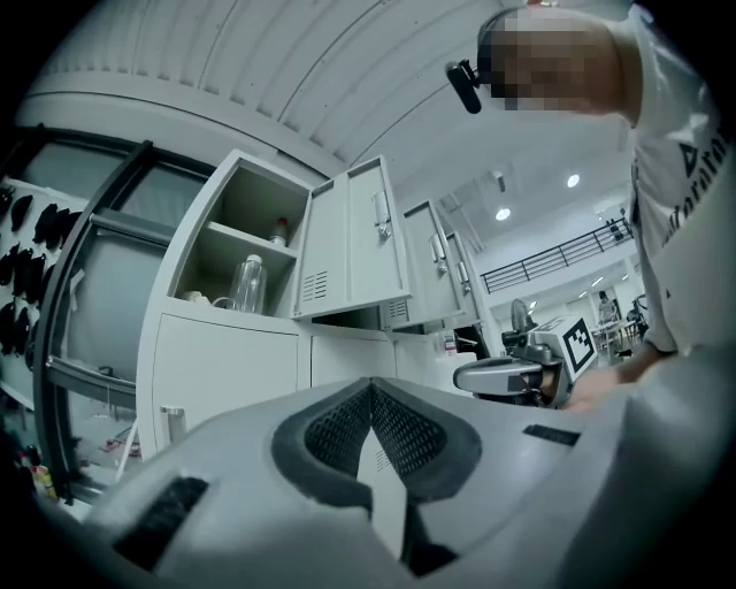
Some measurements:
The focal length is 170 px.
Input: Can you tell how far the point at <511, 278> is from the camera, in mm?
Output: 4996 mm
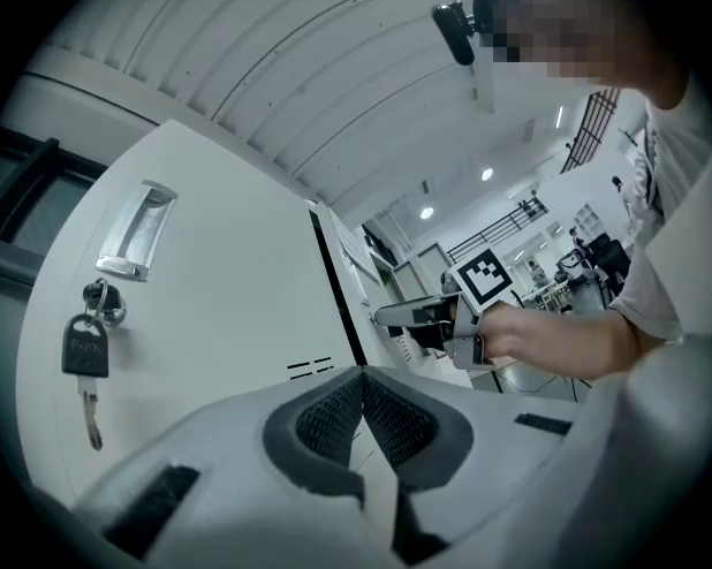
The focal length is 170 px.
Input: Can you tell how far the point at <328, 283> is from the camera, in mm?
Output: 288 mm
